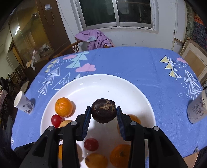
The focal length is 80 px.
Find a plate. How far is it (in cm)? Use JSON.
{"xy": [129, 88], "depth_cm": 17.1}
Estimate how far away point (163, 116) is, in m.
0.14
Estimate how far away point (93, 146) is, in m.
0.11
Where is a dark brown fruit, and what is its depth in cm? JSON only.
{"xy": [103, 110], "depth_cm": 11.0}
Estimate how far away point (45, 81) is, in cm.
31.2
